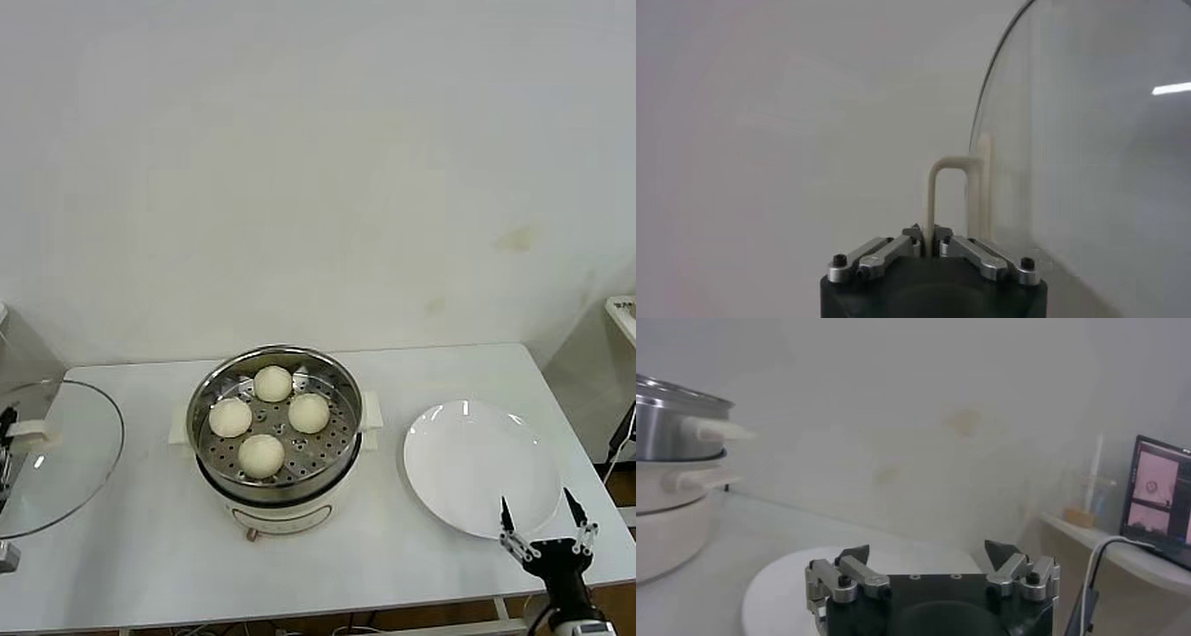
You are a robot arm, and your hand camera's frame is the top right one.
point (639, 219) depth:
56 centimetres
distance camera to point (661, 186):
56 centimetres
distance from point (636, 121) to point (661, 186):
14 centimetres
